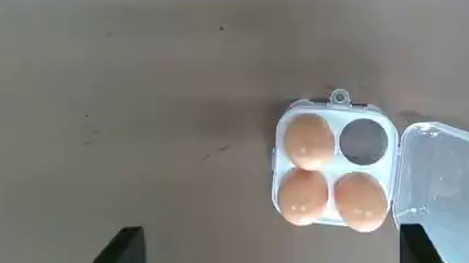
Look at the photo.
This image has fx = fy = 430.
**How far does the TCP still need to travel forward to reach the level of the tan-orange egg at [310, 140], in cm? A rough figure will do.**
19 cm

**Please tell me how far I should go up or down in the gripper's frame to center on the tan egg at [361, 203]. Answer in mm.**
Down: 71 mm

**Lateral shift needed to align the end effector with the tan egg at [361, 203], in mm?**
Right: 58 mm

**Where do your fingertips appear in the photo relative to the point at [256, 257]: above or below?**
Above

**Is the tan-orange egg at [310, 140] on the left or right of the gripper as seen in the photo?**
Right

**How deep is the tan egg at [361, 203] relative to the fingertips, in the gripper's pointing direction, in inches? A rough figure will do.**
7 in

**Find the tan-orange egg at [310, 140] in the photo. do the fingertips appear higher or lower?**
Lower

